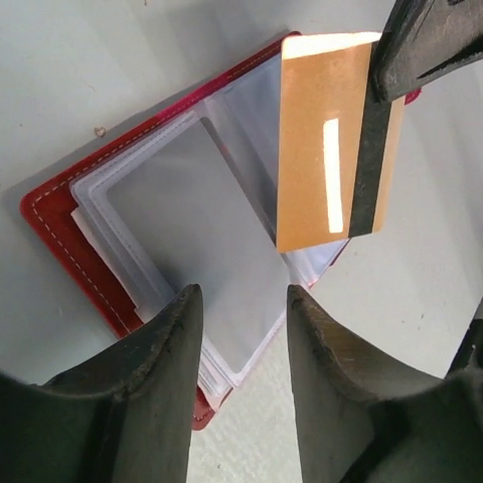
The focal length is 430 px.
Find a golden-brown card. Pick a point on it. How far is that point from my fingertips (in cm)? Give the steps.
Where the fingertips would meet: at (243, 294), depth: about 14.9 cm
Golden-brown card: at (338, 136), depth: about 16.5 cm
Forward = object depth - fingertip depth = 16.5 - 14.9 = 1.6 cm
Right of the fingertips: about 3.6 cm
Down from the fingertips: about -5.9 cm
Distance = sqrt(forward^2 + right^2 + down^2) = sqrt(1.6^2 + 3.6^2 + (-5.9)^2) = 7.1 cm
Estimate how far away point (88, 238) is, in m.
0.133
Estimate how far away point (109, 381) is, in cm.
7.0
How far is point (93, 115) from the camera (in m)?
0.145
